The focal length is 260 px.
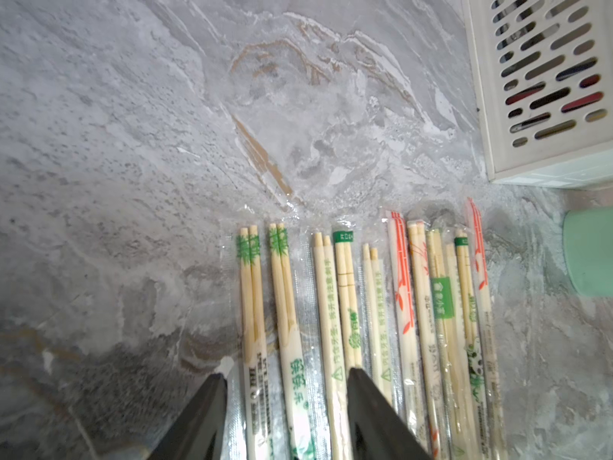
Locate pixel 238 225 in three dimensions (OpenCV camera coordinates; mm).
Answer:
(-32, -2, 119)

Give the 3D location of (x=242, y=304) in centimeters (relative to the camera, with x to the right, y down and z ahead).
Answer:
(-3.0, 3.2, 11.5)

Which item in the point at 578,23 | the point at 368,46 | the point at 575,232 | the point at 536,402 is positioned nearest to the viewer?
the point at 368,46

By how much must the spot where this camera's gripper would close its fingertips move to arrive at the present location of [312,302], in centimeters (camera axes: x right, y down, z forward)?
(1.0, -1.6, 4.2)

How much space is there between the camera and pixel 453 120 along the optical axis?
0.757 ft

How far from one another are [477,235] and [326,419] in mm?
178

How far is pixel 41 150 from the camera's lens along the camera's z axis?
0.274 feet

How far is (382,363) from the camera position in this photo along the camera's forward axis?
0.492 feet

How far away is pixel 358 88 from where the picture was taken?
0.173 metres

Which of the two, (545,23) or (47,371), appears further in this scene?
(545,23)

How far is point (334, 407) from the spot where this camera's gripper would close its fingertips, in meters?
0.052

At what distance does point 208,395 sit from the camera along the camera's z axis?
0.075 metres

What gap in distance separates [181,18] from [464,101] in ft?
0.774

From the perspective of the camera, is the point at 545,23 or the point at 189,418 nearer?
the point at 189,418

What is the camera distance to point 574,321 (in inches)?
12.69

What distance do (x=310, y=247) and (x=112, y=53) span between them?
0.382 feet

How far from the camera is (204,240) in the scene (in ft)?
0.359

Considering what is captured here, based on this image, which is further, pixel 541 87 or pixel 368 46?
pixel 541 87

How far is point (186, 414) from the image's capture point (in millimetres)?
68

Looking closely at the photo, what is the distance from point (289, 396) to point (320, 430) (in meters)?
0.028

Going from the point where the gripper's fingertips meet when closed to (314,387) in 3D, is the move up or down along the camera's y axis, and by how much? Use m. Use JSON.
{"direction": "down", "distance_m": 0.022}

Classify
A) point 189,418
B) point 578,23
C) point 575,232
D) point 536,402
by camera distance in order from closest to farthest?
point 189,418
point 578,23
point 536,402
point 575,232

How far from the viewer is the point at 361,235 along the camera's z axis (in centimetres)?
15.9

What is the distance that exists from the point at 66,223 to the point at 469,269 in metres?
0.245

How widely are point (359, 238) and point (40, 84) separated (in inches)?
6.09

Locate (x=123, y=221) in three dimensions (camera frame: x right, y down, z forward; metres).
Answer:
(-0.071, -0.003, 0.094)

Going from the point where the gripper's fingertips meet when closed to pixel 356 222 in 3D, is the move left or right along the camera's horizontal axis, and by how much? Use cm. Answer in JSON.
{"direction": "right", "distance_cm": 3.6}
